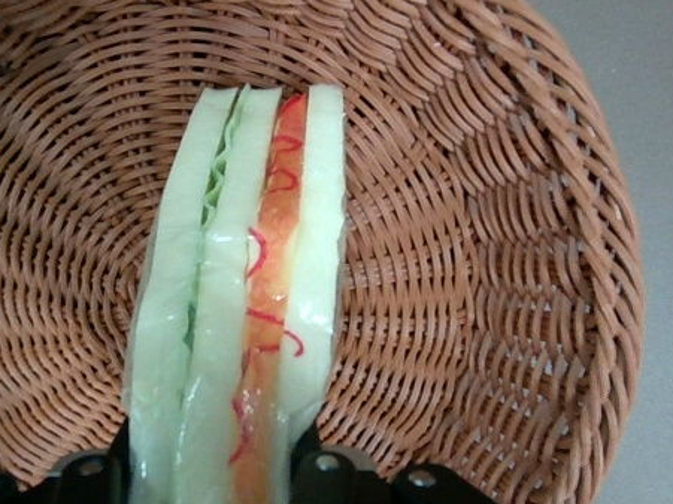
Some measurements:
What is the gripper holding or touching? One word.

Sandwich

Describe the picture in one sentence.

A gripper is at a wrapped sandwich with green and orange-red fillings, above a round brown wicker basket on a grey surface.

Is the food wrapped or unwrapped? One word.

Wrapped

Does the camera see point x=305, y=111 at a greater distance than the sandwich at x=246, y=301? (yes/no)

yes

